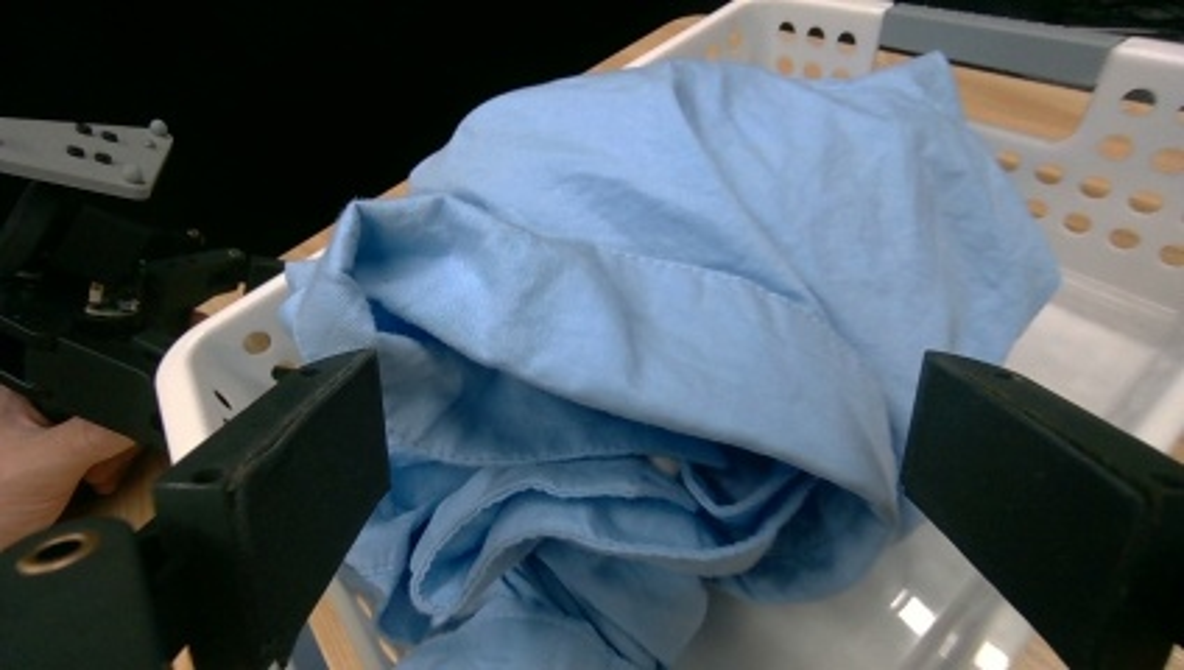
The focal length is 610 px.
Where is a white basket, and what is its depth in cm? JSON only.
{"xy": [1115, 154], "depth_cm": 20.2}
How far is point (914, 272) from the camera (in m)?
0.14
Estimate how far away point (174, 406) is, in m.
0.17
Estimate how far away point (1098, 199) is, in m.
0.21
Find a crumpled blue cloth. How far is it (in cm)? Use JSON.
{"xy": [671, 336], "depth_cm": 10.4}
